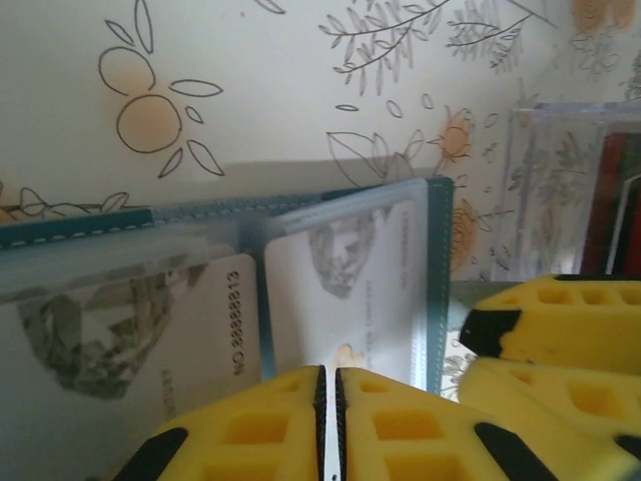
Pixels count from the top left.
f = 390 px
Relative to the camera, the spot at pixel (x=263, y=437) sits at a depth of 7.2 cm.
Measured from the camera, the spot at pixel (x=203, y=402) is 8.5 cm away.
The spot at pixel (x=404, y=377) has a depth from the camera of 13.2 cm.
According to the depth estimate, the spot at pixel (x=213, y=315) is 8.3 cm from the camera.
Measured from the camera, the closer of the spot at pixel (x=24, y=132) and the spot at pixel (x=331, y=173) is the spot at pixel (x=24, y=132).
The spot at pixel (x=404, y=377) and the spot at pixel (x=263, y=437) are 7.3 cm apart.
